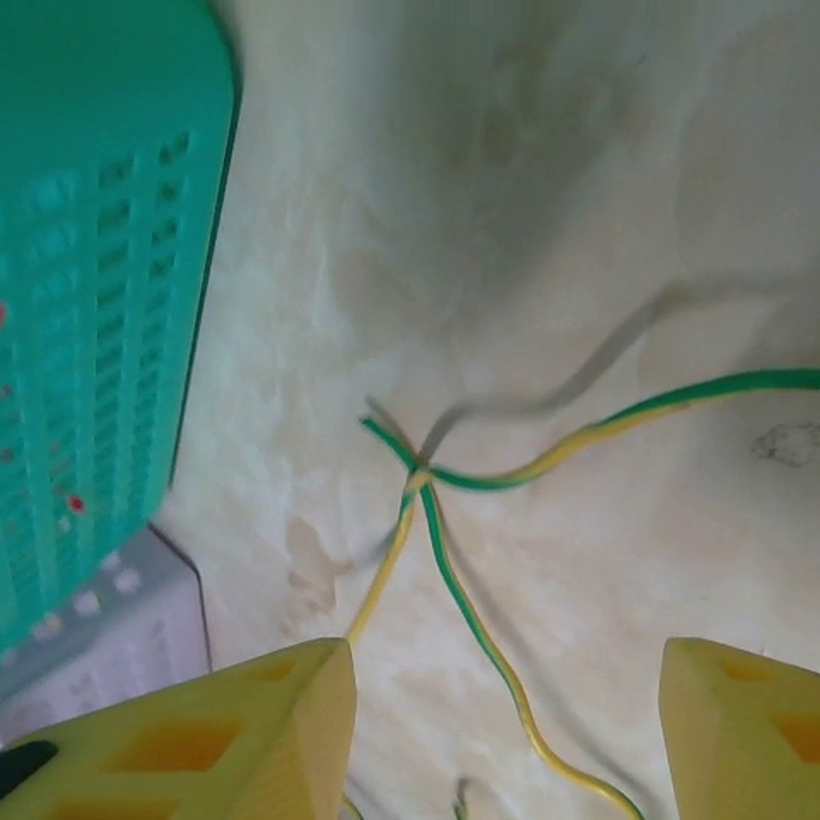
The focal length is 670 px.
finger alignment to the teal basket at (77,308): left by 86 millimetres; up by 34 millimetres
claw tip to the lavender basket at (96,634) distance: 216 millimetres
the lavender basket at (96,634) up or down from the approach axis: down
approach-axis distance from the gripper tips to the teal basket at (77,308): 61 millimetres
